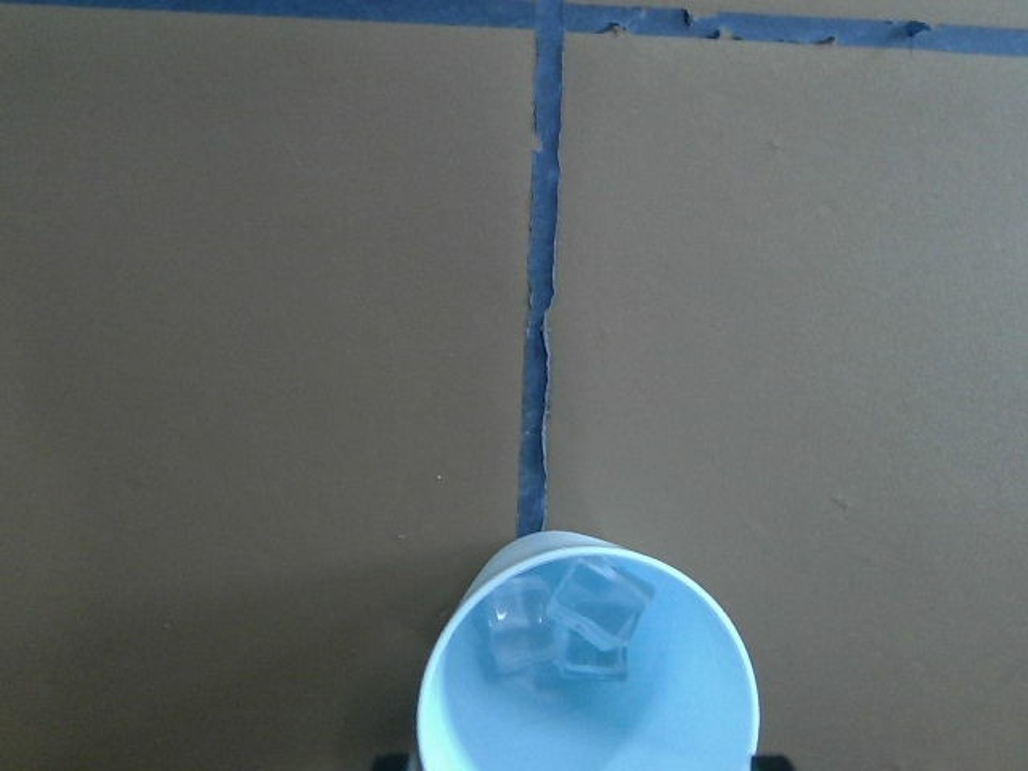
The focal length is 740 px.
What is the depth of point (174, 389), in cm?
24.7
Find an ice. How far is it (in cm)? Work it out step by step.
Position in the image: (598, 601)
Opposite edges: (561, 581), (635, 624)
Apparent size = √((635 - 561)² + (624 - 581)²) = 86 px
Actual size ≈ 2.6 cm
Distance from the camera = focal length · actual size / apparent size = 740 · 2.6 / 86 = 22.4 cm
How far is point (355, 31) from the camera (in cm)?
25.2
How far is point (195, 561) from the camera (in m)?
0.245
